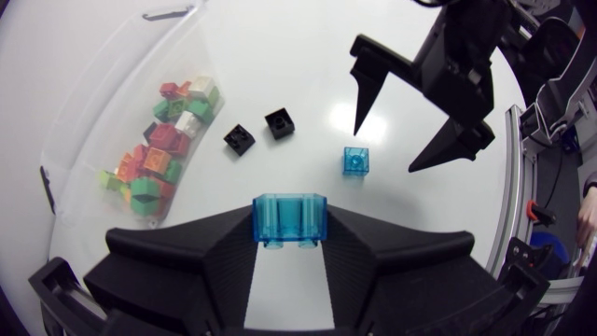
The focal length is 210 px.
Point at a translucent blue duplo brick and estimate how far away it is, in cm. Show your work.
Pixel: (290, 215)
Opposite edges: (289, 193), (289, 242)
Size in the image = 242 - 193 = 49 px
True size: about 2.2 cm
Depth = focal length * true size / size in the image = 210 * 2.2 / 49 = 9.4 cm
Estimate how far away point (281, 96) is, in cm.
32.7
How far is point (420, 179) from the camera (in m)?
0.25
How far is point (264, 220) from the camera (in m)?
0.09
